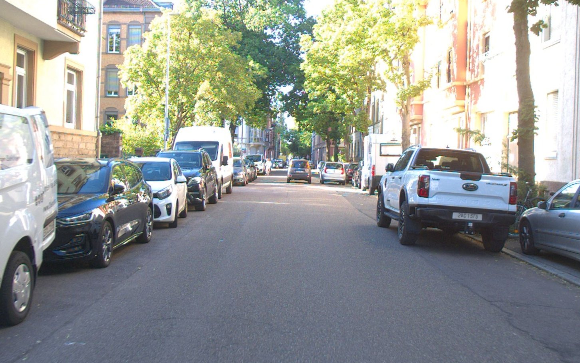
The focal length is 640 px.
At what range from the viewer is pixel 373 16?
90.6ft

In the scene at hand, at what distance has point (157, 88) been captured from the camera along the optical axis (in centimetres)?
4282

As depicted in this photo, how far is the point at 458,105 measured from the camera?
2948cm

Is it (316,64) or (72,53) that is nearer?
(72,53)

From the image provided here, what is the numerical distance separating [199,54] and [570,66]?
2584 centimetres

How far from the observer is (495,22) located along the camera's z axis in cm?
2551

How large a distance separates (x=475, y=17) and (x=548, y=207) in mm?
19336

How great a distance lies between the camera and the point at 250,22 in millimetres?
67985

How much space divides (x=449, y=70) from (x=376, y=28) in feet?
22.0

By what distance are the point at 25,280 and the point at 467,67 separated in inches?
1026

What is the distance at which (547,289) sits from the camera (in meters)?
8.27

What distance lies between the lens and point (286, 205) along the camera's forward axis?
20.6 metres

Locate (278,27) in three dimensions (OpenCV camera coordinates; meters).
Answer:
(-1.25, -16.13, 70.43)

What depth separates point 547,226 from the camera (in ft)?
35.9

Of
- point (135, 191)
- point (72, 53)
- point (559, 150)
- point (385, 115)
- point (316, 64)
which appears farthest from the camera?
point (385, 115)

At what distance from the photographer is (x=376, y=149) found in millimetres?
30756

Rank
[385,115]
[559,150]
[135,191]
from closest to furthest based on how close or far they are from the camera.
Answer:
1. [135,191]
2. [559,150]
3. [385,115]

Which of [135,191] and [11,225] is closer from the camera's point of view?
[11,225]

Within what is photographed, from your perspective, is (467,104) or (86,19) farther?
(467,104)

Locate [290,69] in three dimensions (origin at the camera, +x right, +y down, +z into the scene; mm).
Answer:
(86, -11351, 68393)

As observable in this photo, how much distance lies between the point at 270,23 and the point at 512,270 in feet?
209

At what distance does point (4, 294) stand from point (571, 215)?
8937mm

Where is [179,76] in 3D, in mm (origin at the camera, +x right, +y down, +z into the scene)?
(-6992, -6345, 40754)
